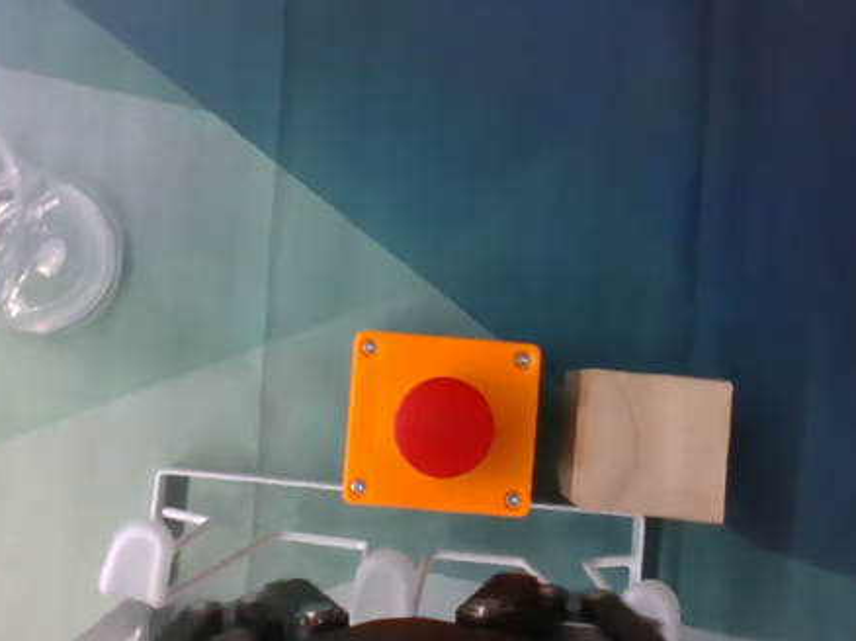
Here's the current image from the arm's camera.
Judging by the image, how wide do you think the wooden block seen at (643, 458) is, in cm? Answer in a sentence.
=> In reality, the wooden block seen at (643, 458) is 6.6 centimetres wide.
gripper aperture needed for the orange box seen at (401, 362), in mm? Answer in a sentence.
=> The width of the orange box seen at (401, 362) is 76 millimetres.
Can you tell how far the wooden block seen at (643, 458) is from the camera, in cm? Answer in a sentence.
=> From where the picture was taken, the wooden block seen at (643, 458) is about 37.4 centimetres away.
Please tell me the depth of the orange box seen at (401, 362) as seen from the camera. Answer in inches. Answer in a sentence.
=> The camera sees the orange box seen at (401, 362) at a depth of 14.3 inches.
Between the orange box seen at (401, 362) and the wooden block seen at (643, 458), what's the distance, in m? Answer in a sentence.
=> From the orange box seen at (401, 362) to the wooden block seen at (643, 458) it is 0.111 metres.
